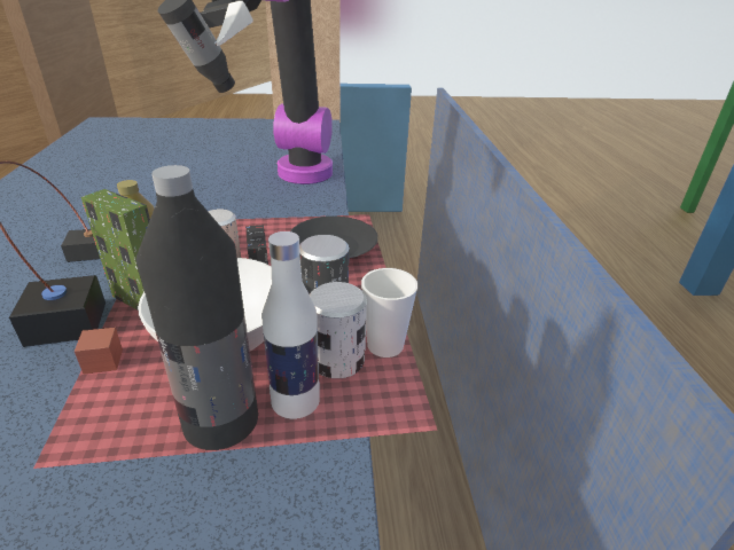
distance camera to the bottle @ 290,332:
51 centimetres
point 575,542 depth (from camera):
75 centimetres
camera depth of point 301,132:
112 centimetres
the box @ 118,241/point 432,293 closer to camera:
the box @ 118,241
distant one of point 258,503, the cup @ 388,311:
the cup @ 388,311
Euclidean the box @ 118,241–the bottle @ 290,332:
33 centimetres
